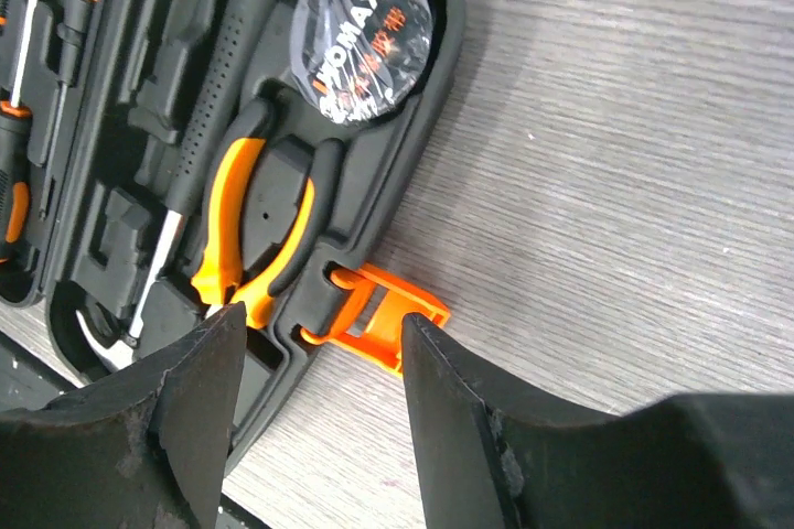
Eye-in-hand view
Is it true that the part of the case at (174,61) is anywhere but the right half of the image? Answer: yes
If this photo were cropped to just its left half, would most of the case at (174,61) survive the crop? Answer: yes
